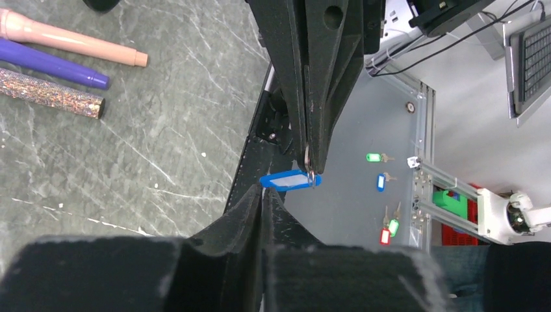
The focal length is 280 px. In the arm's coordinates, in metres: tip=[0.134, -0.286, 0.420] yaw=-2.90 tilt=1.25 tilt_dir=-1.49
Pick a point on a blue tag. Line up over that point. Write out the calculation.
Blue tag: at (286, 181)
Spot straight below the gripper: (174, 233)
Error right in the picture: about 0.025 m
Error up in the picture: about 0.013 m
Picture right, in the arm's axes = (cos(yaw), sin(yaw)) = (cos(-2.90), sin(-2.90)) = (-0.971, -0.239)
Picture up, in the arm's axes = (-sin(yaw), cos(yaw)) = (0.239, -0.971)
Move = error right * picture right + error up * picture up = 0.025 * (-0.971, -0.239) + 0.013 * (0.239, -0.971) = (-0.021, -0.019) m
Target = tip + move = (0.134, -0.286) + (-0.021, -0.019) = (0.113, -0.305) m
Distance to move = sqrt((-0.021)^2 + (-0.019)^2) = 0.028 m
Lined up to begin with (within 0.02 m)? 0.028 >= 0.02, so no
